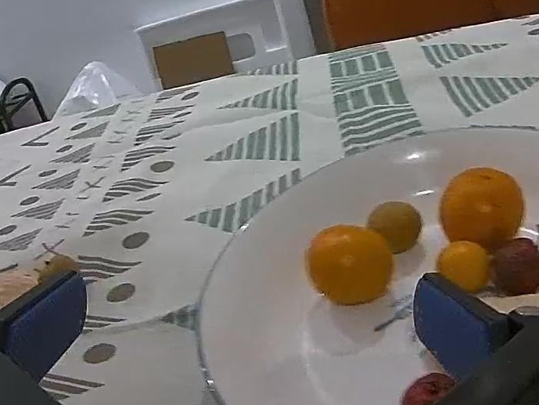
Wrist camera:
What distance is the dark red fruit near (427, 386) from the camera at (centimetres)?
18.6 centimetres
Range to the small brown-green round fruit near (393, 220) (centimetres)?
27.7 centimetres
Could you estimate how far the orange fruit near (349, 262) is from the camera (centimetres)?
24.5 centimetres
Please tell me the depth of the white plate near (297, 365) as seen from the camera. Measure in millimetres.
233 millimetres
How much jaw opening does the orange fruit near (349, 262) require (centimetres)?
3.9 centimetres
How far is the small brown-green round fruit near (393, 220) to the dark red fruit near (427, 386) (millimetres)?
103 millimetres
